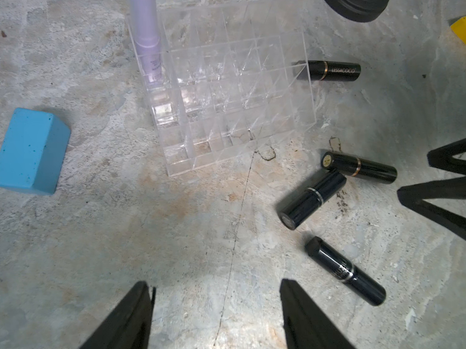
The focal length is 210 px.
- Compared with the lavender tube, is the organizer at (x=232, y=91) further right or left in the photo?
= right
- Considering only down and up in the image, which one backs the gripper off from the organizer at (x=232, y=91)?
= down
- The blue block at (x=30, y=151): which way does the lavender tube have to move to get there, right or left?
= left
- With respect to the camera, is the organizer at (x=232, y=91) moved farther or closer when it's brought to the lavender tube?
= closer
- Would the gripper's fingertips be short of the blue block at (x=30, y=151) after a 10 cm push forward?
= No.
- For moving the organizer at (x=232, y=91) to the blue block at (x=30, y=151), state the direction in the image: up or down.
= down
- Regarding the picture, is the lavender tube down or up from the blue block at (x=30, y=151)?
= up
